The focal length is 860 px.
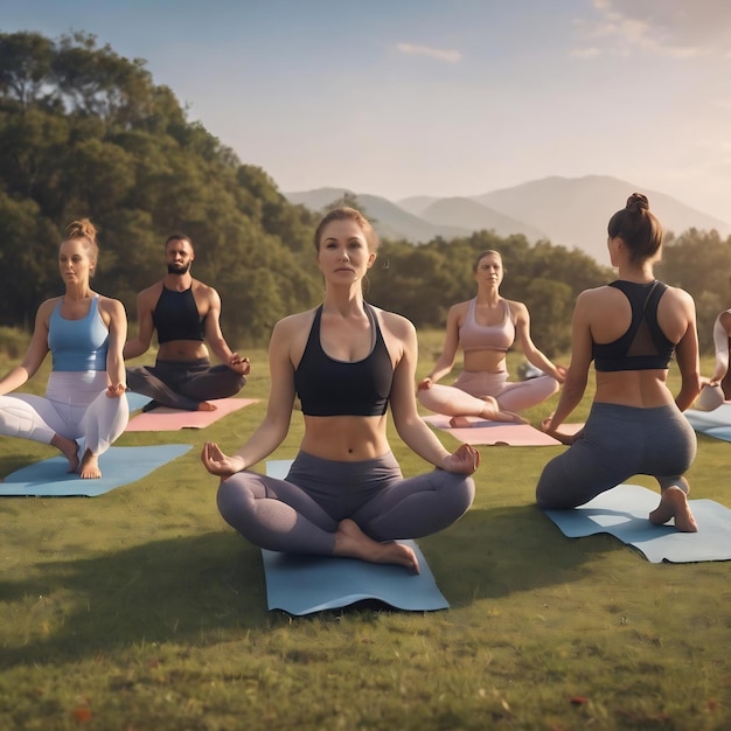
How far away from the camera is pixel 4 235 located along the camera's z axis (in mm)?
17828

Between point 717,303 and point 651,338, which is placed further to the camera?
point 717,303

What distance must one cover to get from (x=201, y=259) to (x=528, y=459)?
576 inches

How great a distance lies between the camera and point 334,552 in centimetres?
355

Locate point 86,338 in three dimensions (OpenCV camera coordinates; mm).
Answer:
(-1815, -179, 5598)

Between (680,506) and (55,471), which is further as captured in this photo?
(55,471)

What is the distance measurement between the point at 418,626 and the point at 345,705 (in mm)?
651

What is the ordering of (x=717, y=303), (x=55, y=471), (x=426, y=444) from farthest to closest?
1. (x=717, y=303)
2. (x=55, y=471)
3. (x=426, y=444)

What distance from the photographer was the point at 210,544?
158 inches

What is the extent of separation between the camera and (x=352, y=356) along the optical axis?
11.9 feet

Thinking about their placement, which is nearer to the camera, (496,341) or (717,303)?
(496,341)

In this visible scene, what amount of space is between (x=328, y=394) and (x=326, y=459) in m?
0.29

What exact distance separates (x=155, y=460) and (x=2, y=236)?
13.8 m

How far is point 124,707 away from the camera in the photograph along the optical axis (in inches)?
95.0

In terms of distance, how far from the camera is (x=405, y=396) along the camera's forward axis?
3793 millimetres

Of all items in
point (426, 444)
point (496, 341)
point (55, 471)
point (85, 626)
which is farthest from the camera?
point (496, 341)

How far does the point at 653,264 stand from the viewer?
407 centimetres

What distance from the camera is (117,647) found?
284 cm

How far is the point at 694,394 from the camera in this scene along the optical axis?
14.2 feet

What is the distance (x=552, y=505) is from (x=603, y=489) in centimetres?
36

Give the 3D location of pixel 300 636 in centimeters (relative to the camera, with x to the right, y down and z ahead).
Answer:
(-22, 93, 293)

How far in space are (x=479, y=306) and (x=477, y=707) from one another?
18.6 ft

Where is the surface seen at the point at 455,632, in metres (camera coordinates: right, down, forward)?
(0.32, 0.93, 2.99)
